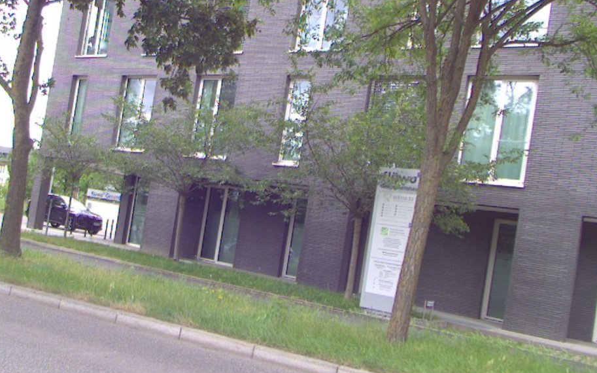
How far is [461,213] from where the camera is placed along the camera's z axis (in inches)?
609

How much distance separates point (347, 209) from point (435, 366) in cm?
986

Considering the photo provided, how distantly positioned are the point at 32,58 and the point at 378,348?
28.0 ft

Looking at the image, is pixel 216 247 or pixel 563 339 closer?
pixel 563 339

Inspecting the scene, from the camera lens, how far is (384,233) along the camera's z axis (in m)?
14.1

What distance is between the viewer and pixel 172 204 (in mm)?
21802

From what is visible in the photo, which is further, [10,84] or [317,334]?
[10,84]

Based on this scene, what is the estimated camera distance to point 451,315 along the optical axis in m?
18.4

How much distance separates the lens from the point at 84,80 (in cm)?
2492

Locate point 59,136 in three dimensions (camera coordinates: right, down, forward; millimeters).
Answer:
(-7753, -1593, 20116)

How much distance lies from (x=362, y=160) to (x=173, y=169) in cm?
556

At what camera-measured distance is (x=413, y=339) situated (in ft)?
27.5

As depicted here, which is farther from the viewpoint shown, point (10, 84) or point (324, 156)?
point (324, 156)

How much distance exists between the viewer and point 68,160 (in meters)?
19.9

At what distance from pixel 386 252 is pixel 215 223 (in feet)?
37.1

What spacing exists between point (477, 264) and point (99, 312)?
12.8m

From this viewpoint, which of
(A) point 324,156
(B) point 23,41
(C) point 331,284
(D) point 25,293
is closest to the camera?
(D) point 25,293

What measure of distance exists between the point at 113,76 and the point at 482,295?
14.8 meters

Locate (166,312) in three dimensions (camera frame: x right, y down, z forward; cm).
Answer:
(-173, 159, 827)

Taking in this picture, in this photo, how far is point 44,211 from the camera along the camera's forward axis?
25152mm

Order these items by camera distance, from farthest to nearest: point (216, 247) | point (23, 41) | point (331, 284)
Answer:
point (216, 247)
point (331, 284)
point (23, 41)

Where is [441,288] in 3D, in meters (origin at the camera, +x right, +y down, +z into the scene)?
(3.92, 2.78, 18.96)

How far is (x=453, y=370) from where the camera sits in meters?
7.42
